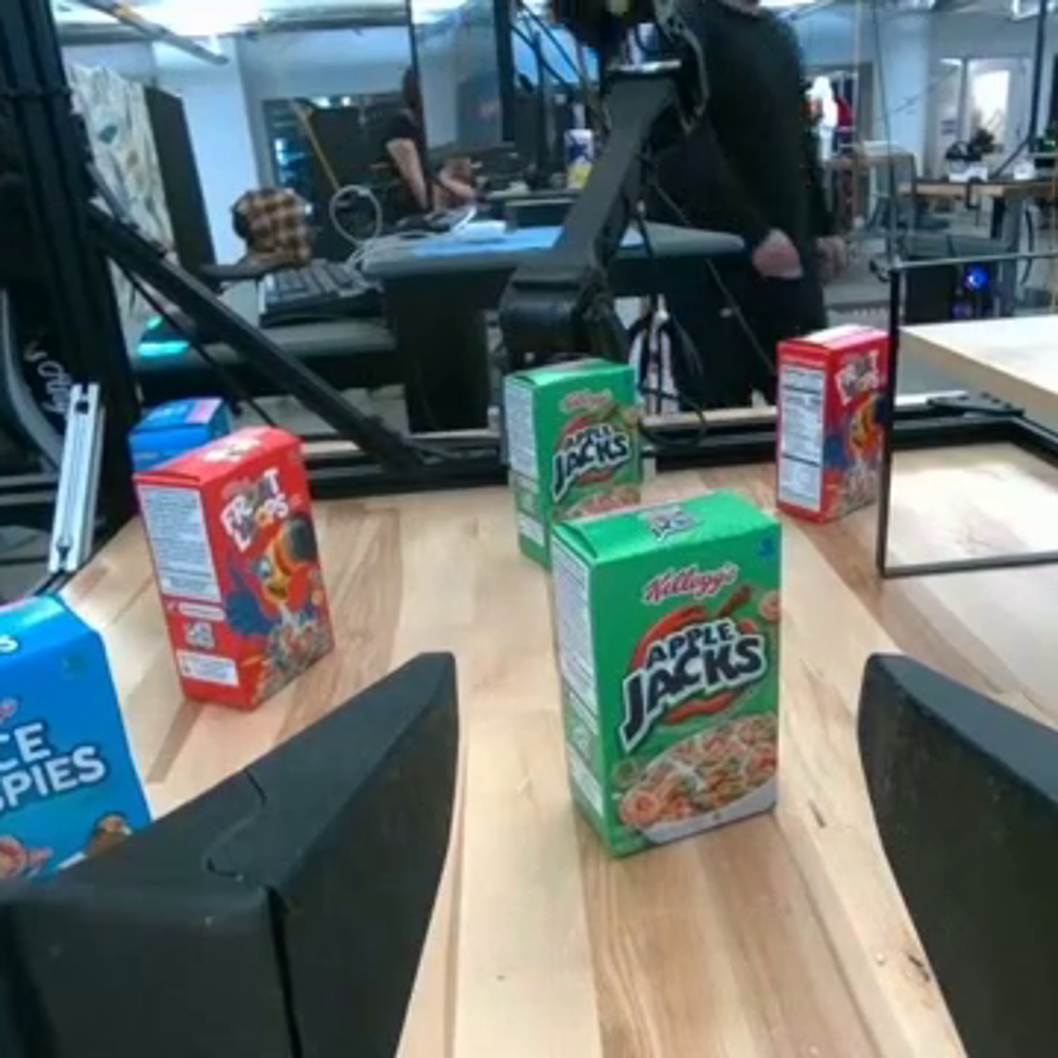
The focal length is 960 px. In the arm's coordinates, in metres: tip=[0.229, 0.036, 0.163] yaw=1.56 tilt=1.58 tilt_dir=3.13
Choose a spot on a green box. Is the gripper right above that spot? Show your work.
Green box: at (671, 674)
Going straight down, the gripper lands: below the picture
Error right in the picture ≈ 0.014 m
Error up in the picture ≈ 0.200 m
Picture right, in the arm's axes = (cos(yaw), sin(yaw)) = (cos(1.56), sin(1.56)) = (0.011, 1.000)
Picture up, in the arm's axes = (-sin(yaw), cos(yaw)) = (-1.000, 0.011)
Move = error right · picture right + error up · picture up = 0.014 · (0.011, 1.000) + 0.200 · (-1.000, 0.011) = (-0.200, 0.016) m
Goal = tip + move = (0.229, 0.036) + (-0.200, 0.016) = (0.029, 0.052) m
Length of the move = √((-0.200)² + 0.016²) = 0.201 m
Lined up (within 0.02 m)? 0.201 ≥ 0.02, so no
